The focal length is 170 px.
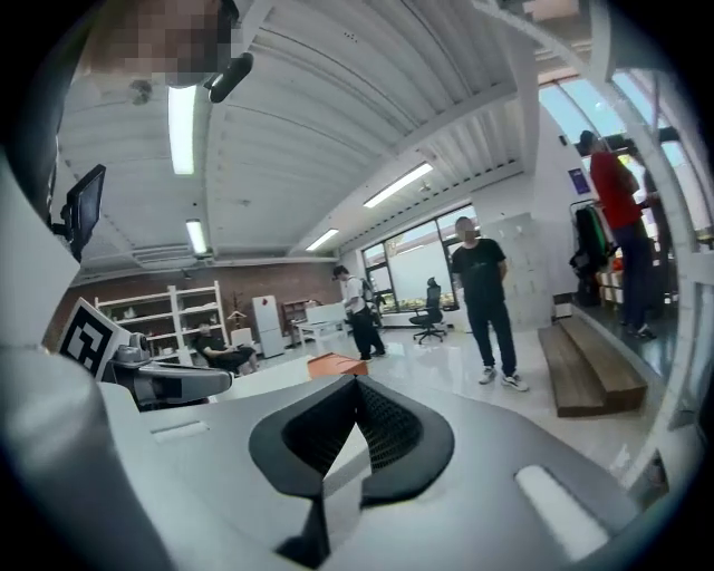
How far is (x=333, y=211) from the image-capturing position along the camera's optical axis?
2789 millimetres

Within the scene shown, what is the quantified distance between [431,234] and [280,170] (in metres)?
3.301

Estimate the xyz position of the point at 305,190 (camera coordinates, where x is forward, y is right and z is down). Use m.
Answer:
(2.338, -0.822, -1.591)

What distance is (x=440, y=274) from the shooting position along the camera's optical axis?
3635 mm

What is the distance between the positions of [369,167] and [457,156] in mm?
1427

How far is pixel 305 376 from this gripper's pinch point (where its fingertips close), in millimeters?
747

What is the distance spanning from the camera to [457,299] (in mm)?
3414

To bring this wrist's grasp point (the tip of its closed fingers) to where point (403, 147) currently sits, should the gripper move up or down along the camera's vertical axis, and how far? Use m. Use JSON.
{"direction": "up", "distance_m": 1.802}

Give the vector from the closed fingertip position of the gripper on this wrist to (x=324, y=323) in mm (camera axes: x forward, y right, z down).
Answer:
(2277, -480, 406)

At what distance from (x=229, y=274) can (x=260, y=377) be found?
4114 mm

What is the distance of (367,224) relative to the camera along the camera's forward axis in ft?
13.771

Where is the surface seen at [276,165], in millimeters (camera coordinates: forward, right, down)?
(1689, -1013, -1572)

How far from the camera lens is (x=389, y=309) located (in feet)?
15.495

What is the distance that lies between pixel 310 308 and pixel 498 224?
3215 mm

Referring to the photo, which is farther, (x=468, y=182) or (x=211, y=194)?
(x=468, y=182)

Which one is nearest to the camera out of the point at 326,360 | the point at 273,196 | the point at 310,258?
the point at 326,360

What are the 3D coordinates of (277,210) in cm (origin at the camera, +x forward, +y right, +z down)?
(265.8, -142.7, -145.3)

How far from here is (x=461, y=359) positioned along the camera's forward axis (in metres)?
1.903

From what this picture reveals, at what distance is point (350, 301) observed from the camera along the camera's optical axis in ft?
8.021

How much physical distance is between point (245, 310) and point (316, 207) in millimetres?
3033

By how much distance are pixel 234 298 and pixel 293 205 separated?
2548mm

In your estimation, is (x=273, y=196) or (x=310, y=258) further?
(x=310, y=258)

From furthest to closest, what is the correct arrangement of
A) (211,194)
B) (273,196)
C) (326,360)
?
1. (273,196)
2. (211,194)
3. (326,360)

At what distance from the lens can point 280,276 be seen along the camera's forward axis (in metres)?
4.563

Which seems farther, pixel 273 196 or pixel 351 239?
pixel 351 239

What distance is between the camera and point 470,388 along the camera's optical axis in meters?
1.299

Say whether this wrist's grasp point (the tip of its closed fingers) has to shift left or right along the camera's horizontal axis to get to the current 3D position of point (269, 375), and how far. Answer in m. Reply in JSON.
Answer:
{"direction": "left", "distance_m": 0.453}
